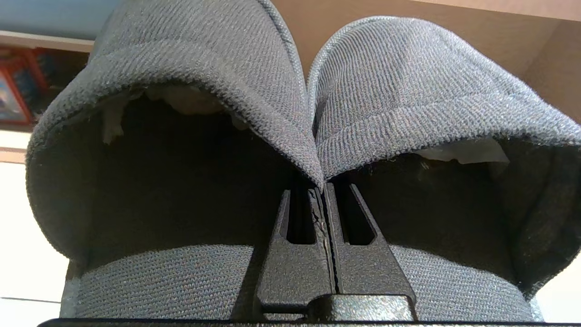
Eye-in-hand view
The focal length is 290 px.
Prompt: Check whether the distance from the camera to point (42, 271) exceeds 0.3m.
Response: Yes

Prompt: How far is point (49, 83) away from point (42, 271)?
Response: 0.634m

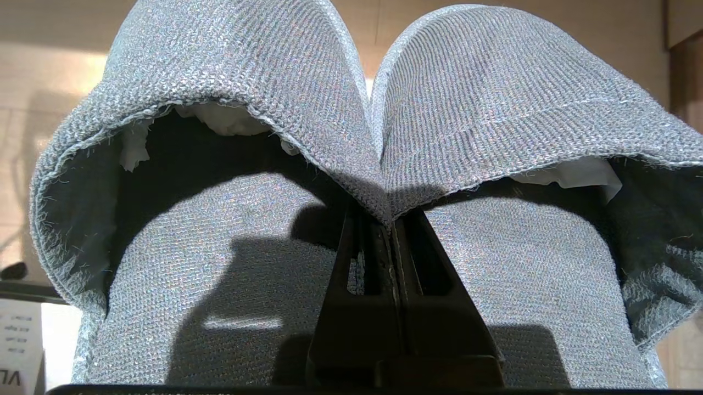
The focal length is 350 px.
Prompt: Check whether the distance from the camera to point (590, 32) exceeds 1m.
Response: No

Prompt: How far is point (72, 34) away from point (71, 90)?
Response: 0.107m

